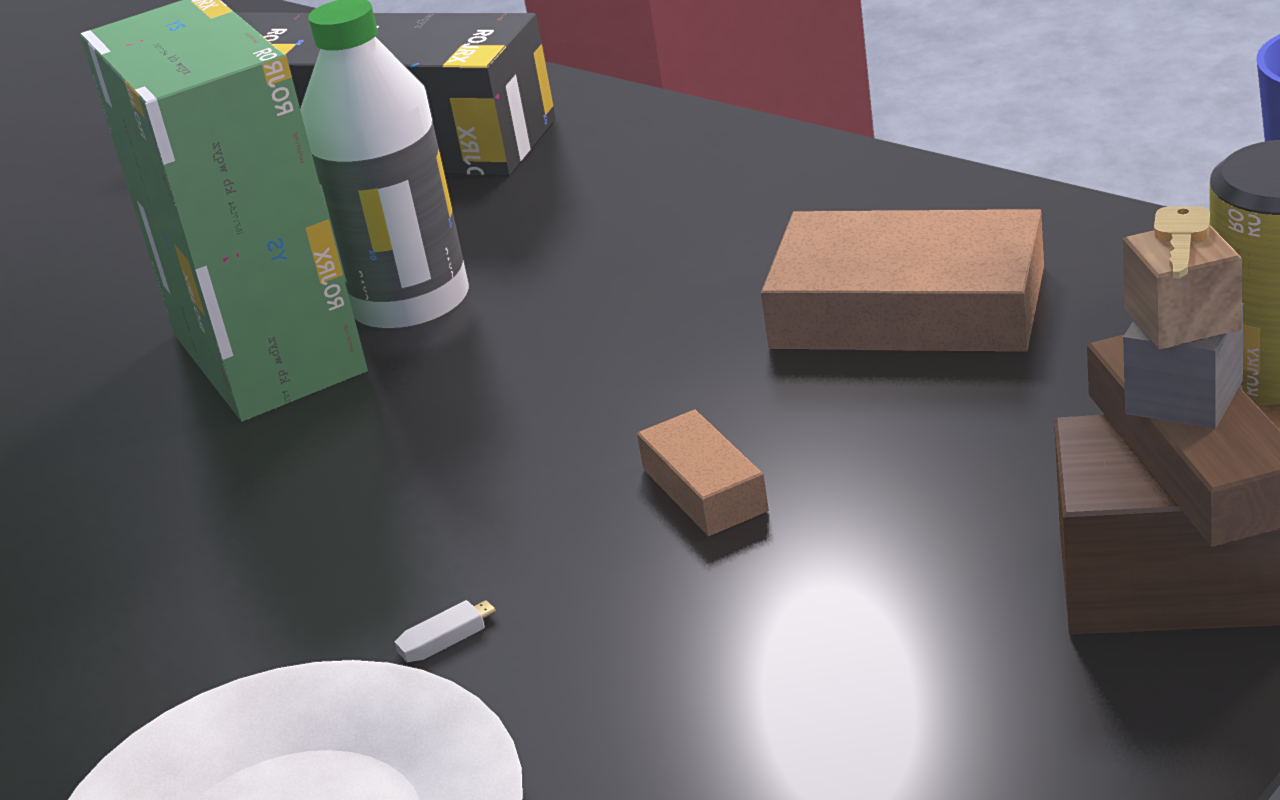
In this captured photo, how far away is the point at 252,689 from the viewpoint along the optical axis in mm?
796

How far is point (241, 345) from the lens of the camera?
969mm

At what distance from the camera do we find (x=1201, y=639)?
76.2cm

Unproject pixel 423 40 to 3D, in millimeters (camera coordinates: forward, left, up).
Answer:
(1170, 120, 200)

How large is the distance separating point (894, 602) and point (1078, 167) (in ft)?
7.309

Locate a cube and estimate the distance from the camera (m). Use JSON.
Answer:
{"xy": [1182, 377], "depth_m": 0.726}

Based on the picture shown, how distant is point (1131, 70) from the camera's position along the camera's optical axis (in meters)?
3.165

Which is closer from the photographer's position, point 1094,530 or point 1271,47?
point 1094,530

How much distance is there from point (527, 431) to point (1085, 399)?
0.245 metres

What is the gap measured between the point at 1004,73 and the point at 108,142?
84.89 inches

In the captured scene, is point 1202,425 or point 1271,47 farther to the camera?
point 1271,47

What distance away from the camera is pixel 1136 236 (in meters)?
0.725

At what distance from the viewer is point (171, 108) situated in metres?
0.905

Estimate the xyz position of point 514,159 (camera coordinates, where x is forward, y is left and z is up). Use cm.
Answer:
(116.7, 7.0, 13.3)

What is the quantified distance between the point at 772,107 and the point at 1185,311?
1909 mm

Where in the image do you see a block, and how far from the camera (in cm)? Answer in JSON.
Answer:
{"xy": [1198, 458], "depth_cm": 71.8}

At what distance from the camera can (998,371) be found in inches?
36.54

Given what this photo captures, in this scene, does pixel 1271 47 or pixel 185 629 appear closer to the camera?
pixel 185 629

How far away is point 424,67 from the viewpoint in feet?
3.744
